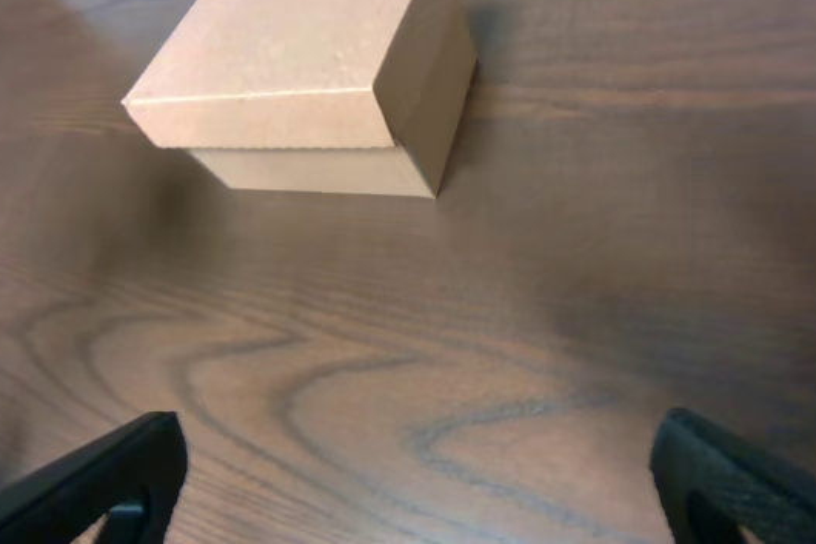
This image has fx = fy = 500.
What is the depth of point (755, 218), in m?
0.265
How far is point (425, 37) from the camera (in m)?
0.307
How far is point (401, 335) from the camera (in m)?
0.309
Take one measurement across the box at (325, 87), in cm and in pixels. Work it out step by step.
Physical size ≈ 22.8 cm
Edge pixels: (138, 79), (466, 94)
Size in pixels = √((466 - 138)² + (94 - 79)²) = 328 px
